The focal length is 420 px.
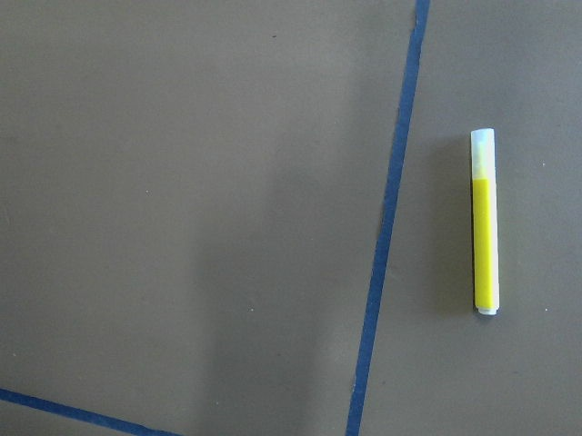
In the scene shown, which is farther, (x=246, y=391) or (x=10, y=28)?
(x=10, y=28)

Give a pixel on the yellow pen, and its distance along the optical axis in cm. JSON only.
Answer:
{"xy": [484, 223], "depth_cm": 30.2}

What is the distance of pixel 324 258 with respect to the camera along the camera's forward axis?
12.90 inches

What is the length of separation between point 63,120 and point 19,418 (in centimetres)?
26.5

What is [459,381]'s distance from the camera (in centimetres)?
31.2

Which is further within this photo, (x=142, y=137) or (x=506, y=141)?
(x=142, y=137)

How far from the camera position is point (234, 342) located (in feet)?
1.112

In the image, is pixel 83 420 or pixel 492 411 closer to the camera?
pixel 492 411

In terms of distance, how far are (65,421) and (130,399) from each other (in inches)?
2.56

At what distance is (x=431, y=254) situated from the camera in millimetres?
315

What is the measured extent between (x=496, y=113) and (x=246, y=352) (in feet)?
0.866

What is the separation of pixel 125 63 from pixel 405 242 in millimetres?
273

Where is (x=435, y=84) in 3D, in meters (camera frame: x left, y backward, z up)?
(-0.107, -0.314, 0.099)

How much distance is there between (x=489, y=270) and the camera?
11.88 inches

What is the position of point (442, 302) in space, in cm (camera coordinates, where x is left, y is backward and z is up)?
(-11.2, -31.4, -6.5)

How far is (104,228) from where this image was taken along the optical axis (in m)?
0.356

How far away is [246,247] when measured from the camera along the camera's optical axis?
0.337 m

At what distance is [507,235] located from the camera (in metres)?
0.307
